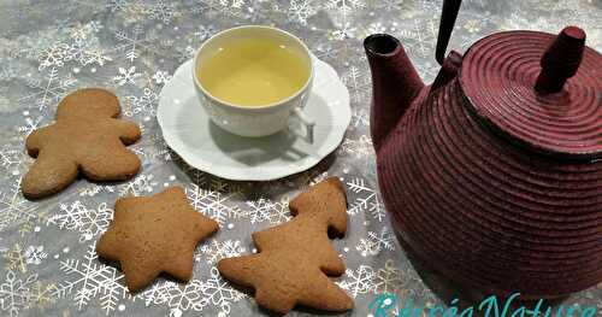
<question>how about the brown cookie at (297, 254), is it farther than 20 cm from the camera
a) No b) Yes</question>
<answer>b</answer>
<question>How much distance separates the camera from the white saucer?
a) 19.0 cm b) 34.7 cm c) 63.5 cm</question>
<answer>c</answer>
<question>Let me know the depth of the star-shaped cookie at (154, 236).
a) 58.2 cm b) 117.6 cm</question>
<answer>a</answer>
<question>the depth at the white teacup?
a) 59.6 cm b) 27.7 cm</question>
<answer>a</answer>
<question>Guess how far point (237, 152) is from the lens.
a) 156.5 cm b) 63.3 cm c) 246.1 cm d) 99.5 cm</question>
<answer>b</answer>
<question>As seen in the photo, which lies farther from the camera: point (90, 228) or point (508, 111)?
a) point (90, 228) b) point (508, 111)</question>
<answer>a</answer>
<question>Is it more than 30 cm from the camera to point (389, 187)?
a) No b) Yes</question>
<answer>b</answer>
